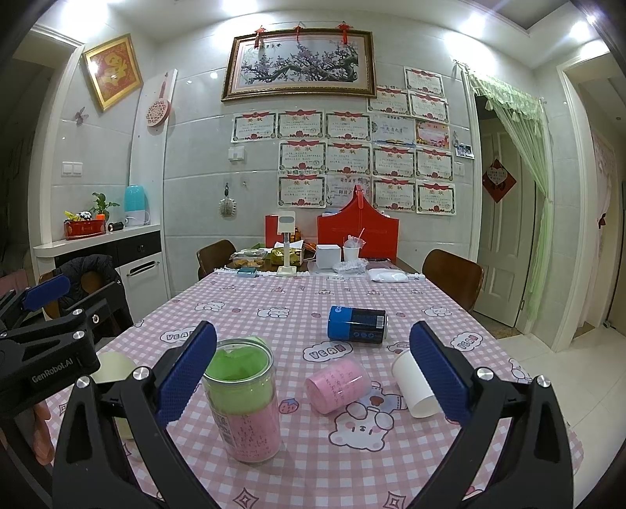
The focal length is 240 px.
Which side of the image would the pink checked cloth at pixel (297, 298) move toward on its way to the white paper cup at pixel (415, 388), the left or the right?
Right.
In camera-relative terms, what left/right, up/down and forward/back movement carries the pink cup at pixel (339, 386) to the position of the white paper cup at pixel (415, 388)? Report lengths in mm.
Right: 97 mm; down: 8 mm; back: 12 mm.
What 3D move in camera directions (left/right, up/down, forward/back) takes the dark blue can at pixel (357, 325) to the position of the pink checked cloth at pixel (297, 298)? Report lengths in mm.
Left: 123 mm; up: 7 mm; forward: 255 mm.
